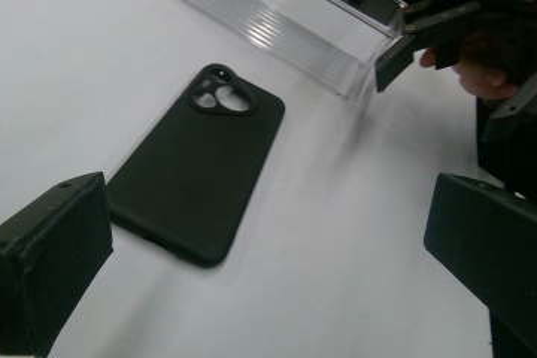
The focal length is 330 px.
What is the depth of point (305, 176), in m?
0.24
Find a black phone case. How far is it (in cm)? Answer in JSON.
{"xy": [181, 187], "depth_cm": 19.4}
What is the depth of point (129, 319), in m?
0.15
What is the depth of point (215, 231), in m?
0.18
